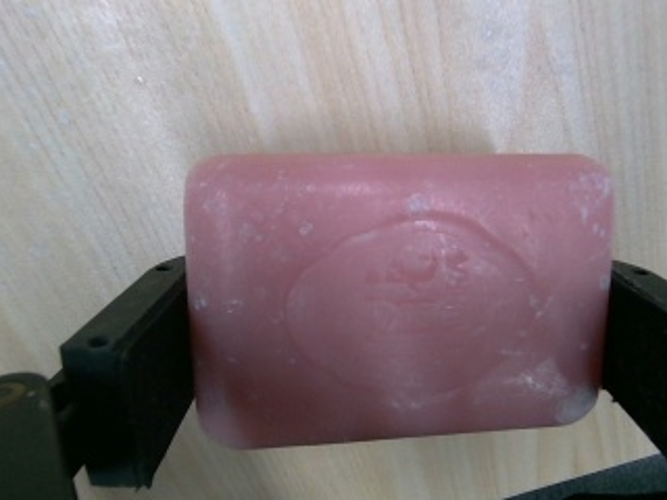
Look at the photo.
How far apart are point x=319, y=290 and point x=65, y=194 in real space, point to point? Answer: 7.9 cm
Give the depth of the soap seen at x=394, y=298 relative to the camera. Answer: 7.5 cm
Q: distance between the soap seen at x=394, y=298 and point x=499, y=205? Answer: 2.3 cm
Tell me the distance from the viewpoint to point x=184, y=442. Answer: 14.3 cm
depth from camera for point x=65, y=194 Answer: 11.5 cm
What is the true 3D distance from point x=88, y=257 to point x=488, y=78? Answer: 11.1 cm
